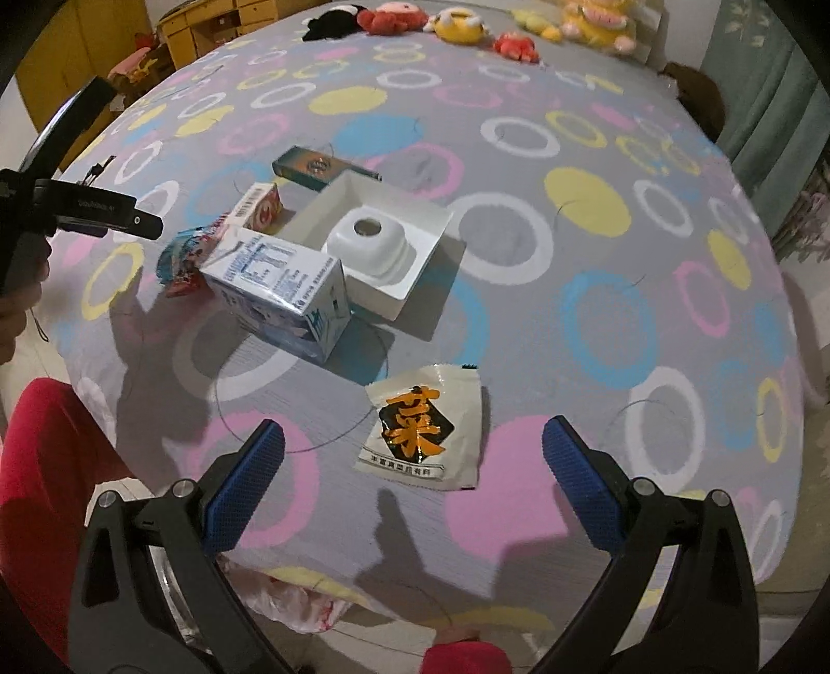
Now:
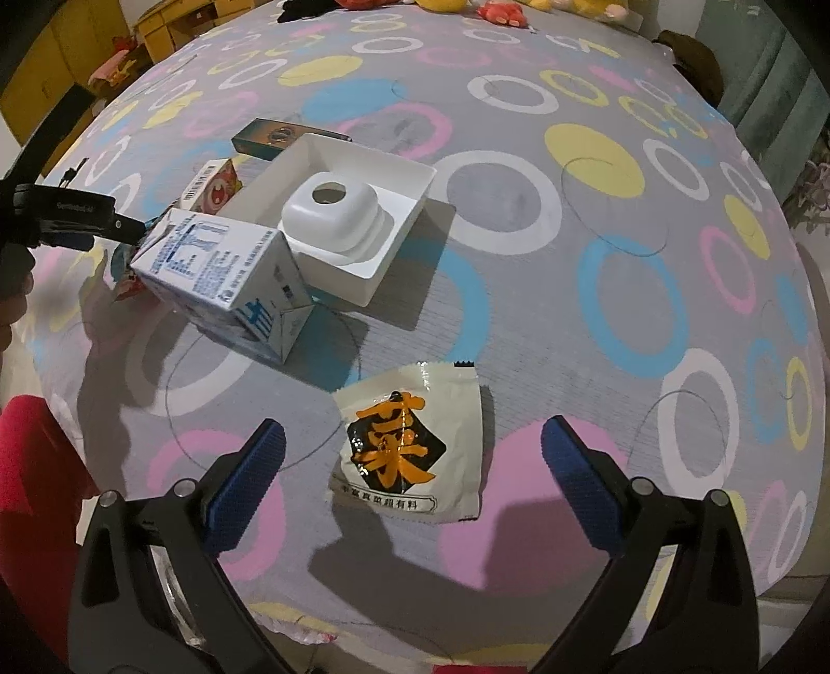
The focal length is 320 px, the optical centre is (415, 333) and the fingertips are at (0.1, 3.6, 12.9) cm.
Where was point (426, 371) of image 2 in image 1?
[440, 371]
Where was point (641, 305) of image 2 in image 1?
[616, 328]
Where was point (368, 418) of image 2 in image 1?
[395, 404]
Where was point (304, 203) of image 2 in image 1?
[346, 233]
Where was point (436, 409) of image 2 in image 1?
[447, 400]
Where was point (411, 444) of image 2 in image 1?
[427, 426]
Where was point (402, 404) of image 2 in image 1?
[421, 395]
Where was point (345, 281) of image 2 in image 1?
[380, 300]
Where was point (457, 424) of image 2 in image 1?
[463, 412]
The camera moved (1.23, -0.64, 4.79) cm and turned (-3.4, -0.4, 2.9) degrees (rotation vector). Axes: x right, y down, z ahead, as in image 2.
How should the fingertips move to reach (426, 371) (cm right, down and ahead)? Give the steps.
Same point in image 1: (440, 371)
Lens distortion: small
With the camera's turn undone = (440, 371) rotated by (3.4, 0.4, -2.9) degrees = (444, 351)
Disparity in y = 351 - 371 = -20 px
Pixels from centre = 351 - 333 = 18 px
Depth = (focal length * move down - pixels from centre * move ahead) / disparity = (320 * (-0.64) - 18 * 4.79) / (-20) = (-204.8 - 86.22) / (-20) = -291.02 / (-20) = 14.6 cm
Right of the camera = (x - centre x) * depth / focal length = (426 - 415) * 14.6 / 320 = 0.5 cm
Down from the camera = (y - centre y) * depth / focal length = (371 - 333) * 14.6 / 320 = 1.7 cm
Offset = (right, down, depth) - fingertips = (0.5, 1.7, 14.6) - (0.1, 3.6, 12.9) = (0.4, -1.9, 1.7) cm
Is that point where the fingertips would close? no
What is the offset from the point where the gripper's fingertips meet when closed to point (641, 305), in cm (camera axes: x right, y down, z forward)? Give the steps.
Same point in image 1: (616, 328)
Lens distortion: too large to triangulate
Depth by eye ≈ 17.7 cm
Right of the camera ≈ 15.4 cm
Down from the camera ≈ -1.9 cm
Offset = (right, down, depth) - fingertips = (15.4, -1.9, 17.7) - (0.1, 3.6, 12.9) = (15.3, -5.5, 4.8) cm
Is that point where the fingertips would close? no
